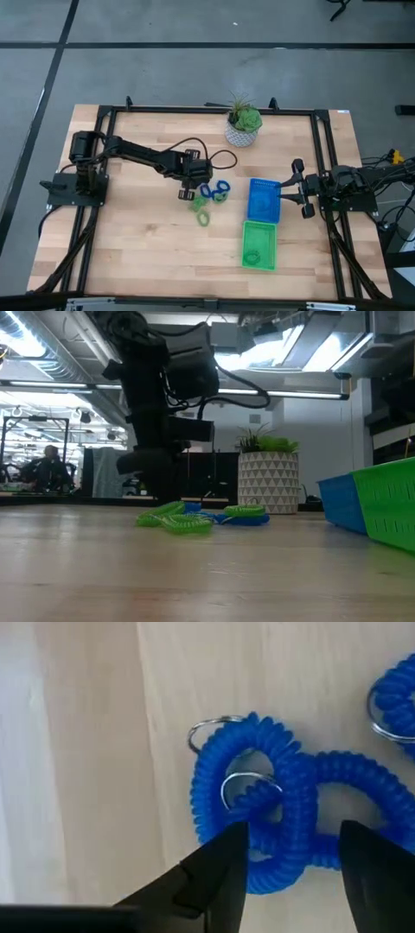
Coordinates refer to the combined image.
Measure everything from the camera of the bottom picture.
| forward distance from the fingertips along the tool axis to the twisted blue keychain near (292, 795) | 6 millimetres |
